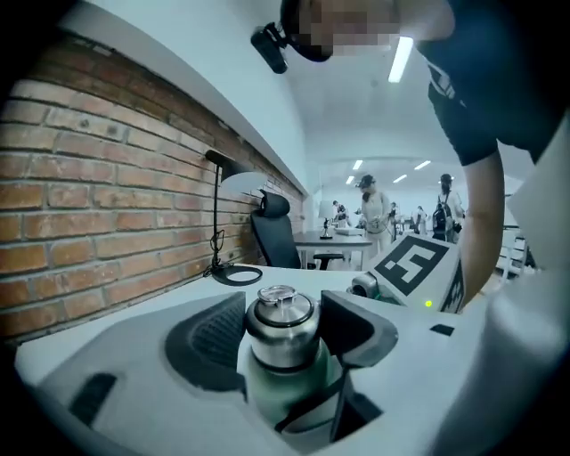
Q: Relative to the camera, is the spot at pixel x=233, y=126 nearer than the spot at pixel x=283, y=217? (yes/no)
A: yes
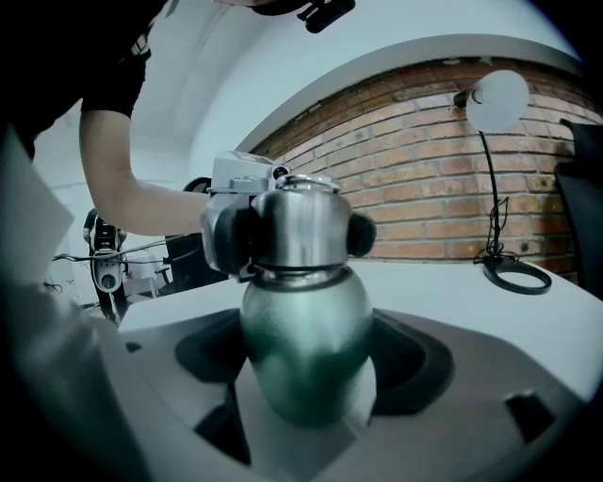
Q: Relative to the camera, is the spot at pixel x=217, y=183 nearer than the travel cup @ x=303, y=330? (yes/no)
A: no
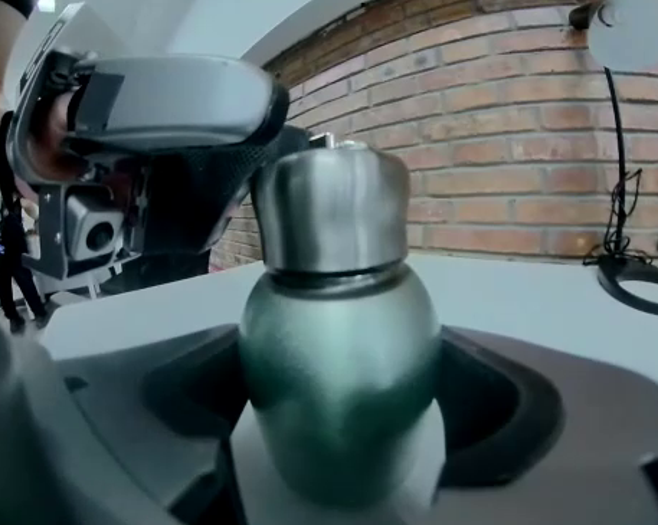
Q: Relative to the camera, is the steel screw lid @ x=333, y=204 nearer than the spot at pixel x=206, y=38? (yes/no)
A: yes
